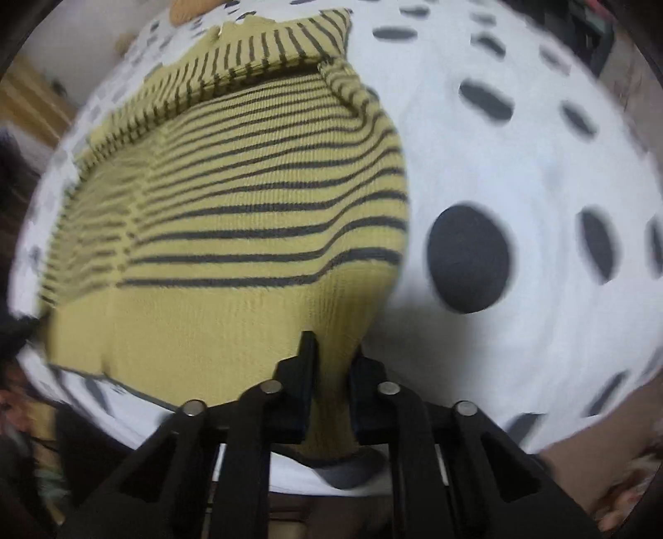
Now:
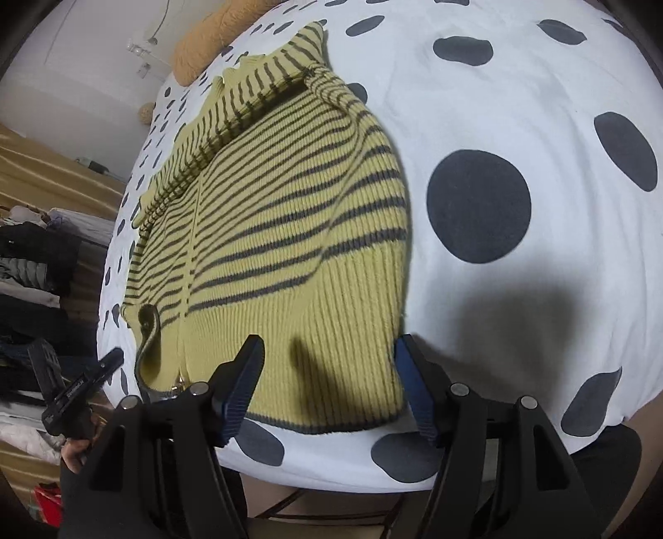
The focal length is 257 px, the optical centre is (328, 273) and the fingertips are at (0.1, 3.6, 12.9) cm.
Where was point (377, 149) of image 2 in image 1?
[397, 168]
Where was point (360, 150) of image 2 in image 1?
[373, 162]
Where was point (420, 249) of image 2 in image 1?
[411, 283]
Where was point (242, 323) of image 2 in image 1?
[195, 314]
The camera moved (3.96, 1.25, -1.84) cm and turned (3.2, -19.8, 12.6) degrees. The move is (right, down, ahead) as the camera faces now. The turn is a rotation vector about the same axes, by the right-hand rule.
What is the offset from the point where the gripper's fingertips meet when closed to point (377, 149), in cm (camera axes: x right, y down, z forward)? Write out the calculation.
Same point in image 1: (397, 168)
Lens distortion: noticeable, but triangulation still works here
With the camera's turn undone = (397, 168) rotated by (-3.2, 19.8, -12.6) degrees = (474, 145)
Disparity in x = 474 - 377 = 97 px
Pixels from centre = 474 - 328 = 146 px
Depth = (focal length * move right - pixels from centre * move ahead) / disparity = (257 * 3.96 - 146 * (-1.84)) / 97 = (1017.72 - (-268.64)) / 97 = 1286.36 / 97 = 13.3 cm
Right of the camera: about 2.8 cm
Down from the camera: about -7.2 cm
Offset = (right, down, depth) - fingertips = (2.8, -7.2, 13.3) - (0.1, 3.6, 12.9) = (2.7, -10.8, 0.4) cm
Would closing now pinch that exact spot? no
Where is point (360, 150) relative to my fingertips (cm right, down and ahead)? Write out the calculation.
Same point in image 1: (373, 162)
Lens distortion: small
With the camera's turn undone = (373, 162) rotated by (-3.2, 19.8, -12.6) degrees = (444, 149)
Disparity in x = 444 - 360 = 84 px
Pixels from centre = 444 - 328 = 116 px
Depth = (focal length * move right - pixels from centre * move ahead) / disparity = (257 * 3.96 - 116 * (-1.84)) / 84 = (1017.72 - (-213.44)) / 84 = 1231.16 / 84 = 14.7 cm
Right of the camera: about 2.0 cm
Down from the camera: about -7.8 cm
Offset = (right, down, depth) - fingertips = (2.0, -7.8, 14.7) - (0.1, 3.6, 12.9) = (1.9, -11.4, 1.8) cm
Would closing now pinch that exact spot? no
